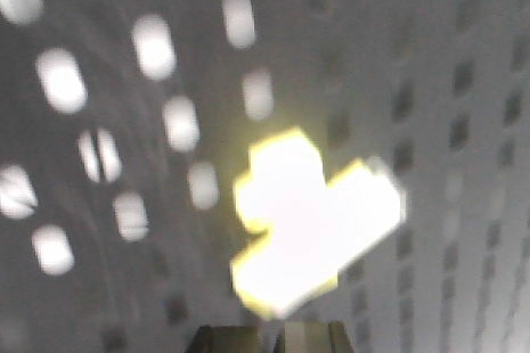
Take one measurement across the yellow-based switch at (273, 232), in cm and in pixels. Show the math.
Physical size ≈ 4.2 cm
Edge pixels: (231, 272), (351, 163)
Size in the image = √((351 - 231)² + (272 - 163)²) = 162 px
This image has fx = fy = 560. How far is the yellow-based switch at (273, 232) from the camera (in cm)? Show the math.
Distance from the camera = focal length × physical size / size in the image = 560 × 4.2 / 162 = 14.5 cm
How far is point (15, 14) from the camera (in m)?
0.094
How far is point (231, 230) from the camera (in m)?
0.141
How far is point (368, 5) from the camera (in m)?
0.121
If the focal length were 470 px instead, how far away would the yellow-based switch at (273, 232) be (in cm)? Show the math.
Distance from the camera = focal length × physical size / size in the image = 470 × 4.2 / 162 = 12.2 cm
